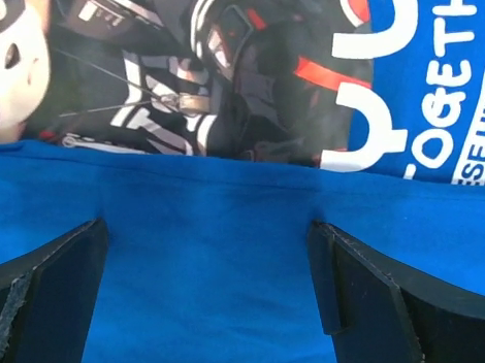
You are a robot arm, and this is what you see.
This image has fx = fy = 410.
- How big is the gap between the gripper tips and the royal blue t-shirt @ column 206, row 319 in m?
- roughly 0.033 meters
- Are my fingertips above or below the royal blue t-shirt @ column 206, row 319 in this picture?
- above
